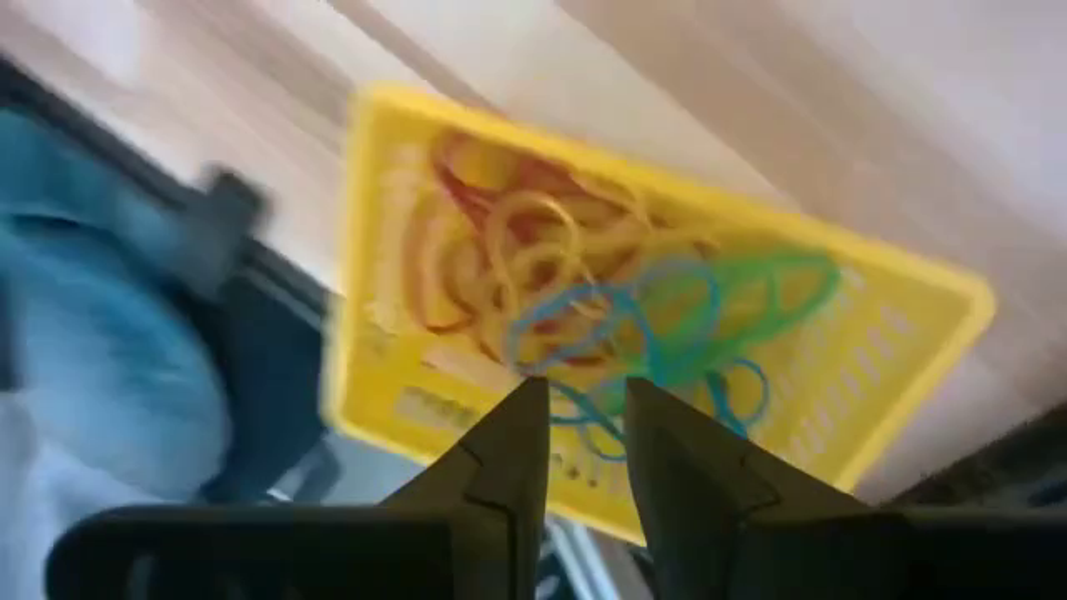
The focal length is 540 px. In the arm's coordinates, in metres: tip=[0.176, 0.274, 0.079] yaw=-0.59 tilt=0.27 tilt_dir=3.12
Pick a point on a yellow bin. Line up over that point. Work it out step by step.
Yellow bin: at (901, 342)
Spot straight below the gripper: (628, 238)
Gap right in the picture ≈ 0.075 m
Gap up in the picture ≈ -0.008 m
Picture right, in the arm's axes = (cos(yaw), sin(yaw)) = (cos(-0.59), sin(-0.59)) = (0.831, -0.556)
Picture up, in the arm's axes = (-sin(yaw), cos(yaw)) = (0.556, 0.831)
Move = gap right × picture right + gap up × picture up = 0.075 × (0.831, -0.556) + (-0.008) × (0.556, 0.831) = (0.058, -0.048) m
Goal = tip + move = (0.176, 0.274) + (0.058, -0.048) = (0.234, 0.226) m
Length of the move = √(0.058² + (-0.048)²) = 0.075 m
Lined up before the move (within 0.02 m)? 0.075 ≥ 0.02, so no
